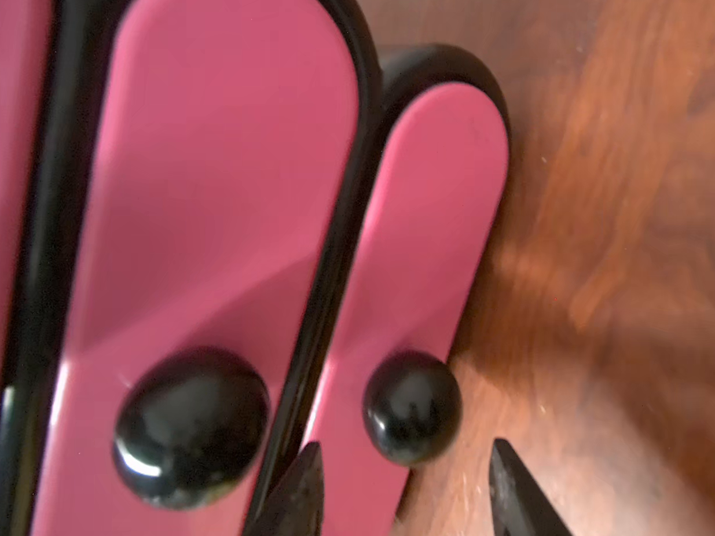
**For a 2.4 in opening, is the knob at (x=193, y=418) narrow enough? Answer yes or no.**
yes

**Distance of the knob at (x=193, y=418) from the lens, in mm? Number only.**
75

